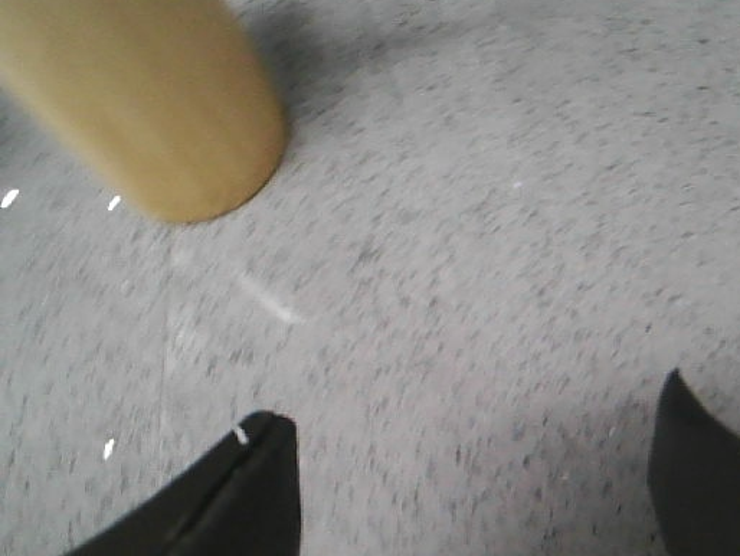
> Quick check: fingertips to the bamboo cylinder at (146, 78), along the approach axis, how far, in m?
0.145 meters
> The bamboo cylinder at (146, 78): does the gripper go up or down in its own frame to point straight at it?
up
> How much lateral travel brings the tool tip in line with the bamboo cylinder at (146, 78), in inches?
left: 4.2 inches
